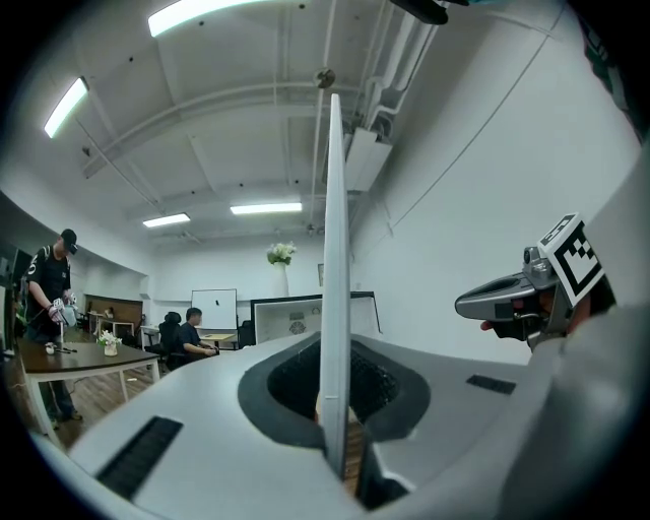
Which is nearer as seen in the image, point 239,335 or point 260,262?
point 239,335

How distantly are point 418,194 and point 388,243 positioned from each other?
2.978 ft

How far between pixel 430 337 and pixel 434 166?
76.65 inches

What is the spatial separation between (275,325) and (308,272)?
9.280 feet

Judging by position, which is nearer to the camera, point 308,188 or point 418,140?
point 418,140

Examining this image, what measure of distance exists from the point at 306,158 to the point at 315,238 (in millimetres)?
2087

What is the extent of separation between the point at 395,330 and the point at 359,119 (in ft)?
9.928

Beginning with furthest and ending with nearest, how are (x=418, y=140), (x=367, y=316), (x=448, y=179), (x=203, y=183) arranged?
1. (x=203, y=183)
2. (x=418, y=140)
3. (x=448, y=179)
4. (x=367, y=316)

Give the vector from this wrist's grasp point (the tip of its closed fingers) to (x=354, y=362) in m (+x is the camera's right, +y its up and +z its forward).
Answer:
(0.008, -0.006, -0.032)

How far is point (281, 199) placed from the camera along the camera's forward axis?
2.905m

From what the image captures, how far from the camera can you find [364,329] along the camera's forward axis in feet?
2.703

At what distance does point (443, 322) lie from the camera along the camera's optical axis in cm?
133.9

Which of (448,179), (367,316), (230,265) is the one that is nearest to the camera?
(367,316)

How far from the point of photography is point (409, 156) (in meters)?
1.631

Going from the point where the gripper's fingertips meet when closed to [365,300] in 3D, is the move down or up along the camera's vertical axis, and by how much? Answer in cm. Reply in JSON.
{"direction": "down", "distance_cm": 19.8}

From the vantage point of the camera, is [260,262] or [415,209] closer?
[415,209]

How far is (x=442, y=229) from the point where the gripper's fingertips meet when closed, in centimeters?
175.7

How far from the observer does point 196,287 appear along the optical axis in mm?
3036

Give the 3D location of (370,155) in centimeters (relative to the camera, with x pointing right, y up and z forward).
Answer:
(56.5, 135.3, 174.5)

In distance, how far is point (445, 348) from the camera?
4.134ft

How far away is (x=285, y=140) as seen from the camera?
75.03 inches

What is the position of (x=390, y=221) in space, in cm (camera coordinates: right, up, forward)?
(98.6, 57.9, 224.4)

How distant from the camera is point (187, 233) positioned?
9.595 feet

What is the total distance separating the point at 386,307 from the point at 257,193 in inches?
125.80

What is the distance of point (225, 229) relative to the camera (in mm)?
3310

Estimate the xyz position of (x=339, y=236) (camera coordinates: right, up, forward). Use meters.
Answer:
(0.008, 0.014, 0.089)

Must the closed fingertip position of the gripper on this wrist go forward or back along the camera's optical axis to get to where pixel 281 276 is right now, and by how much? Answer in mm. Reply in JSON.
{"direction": "forward", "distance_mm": 819}
